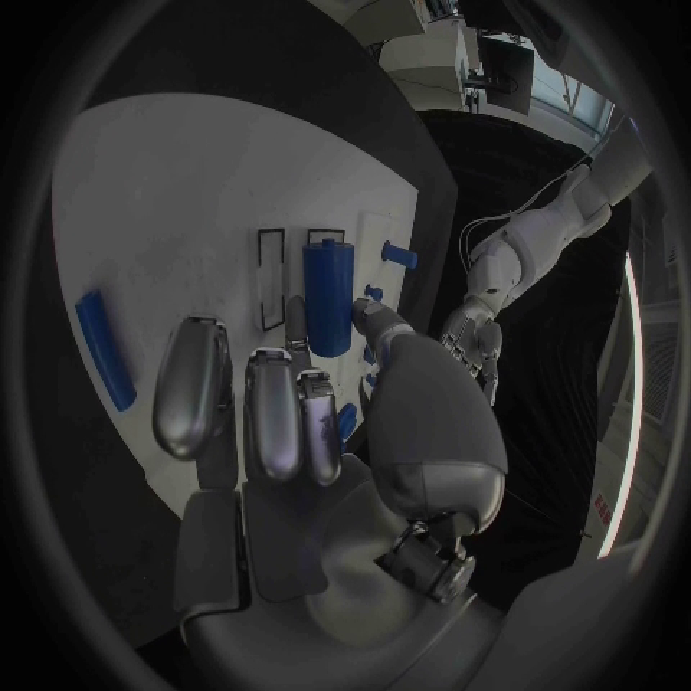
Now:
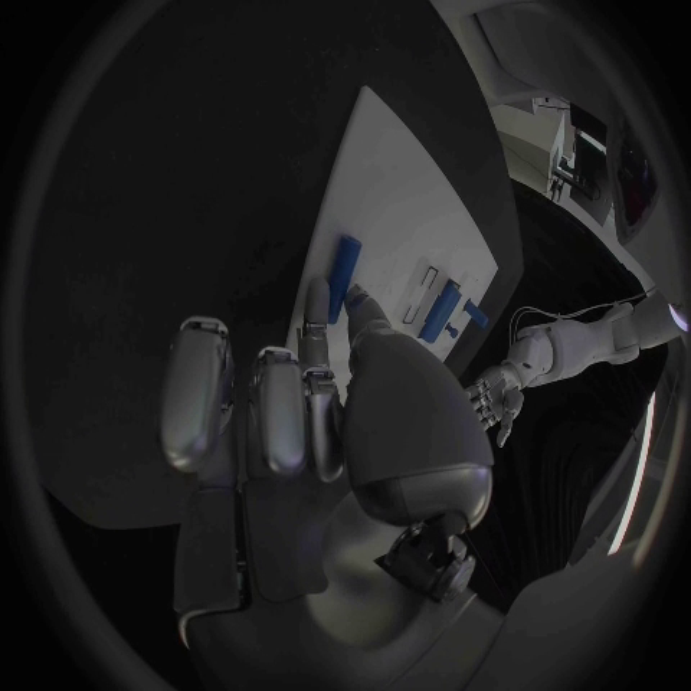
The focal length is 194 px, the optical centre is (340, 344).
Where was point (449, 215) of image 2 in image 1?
[280, 144]
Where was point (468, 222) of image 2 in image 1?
[330, 141]
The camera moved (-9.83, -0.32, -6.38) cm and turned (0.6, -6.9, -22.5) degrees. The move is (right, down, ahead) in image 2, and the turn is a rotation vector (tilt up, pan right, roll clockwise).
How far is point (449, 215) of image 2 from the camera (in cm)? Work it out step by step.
Same point in image 1: (280, 144)
Lens distortion: too large to triangulate
Depth ≈ 16.6 cm
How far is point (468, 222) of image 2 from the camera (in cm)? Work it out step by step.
Same point in image 1: (330, 141)
Lens distortion: too large to triangulate
Depth ≈ 18.8 cm
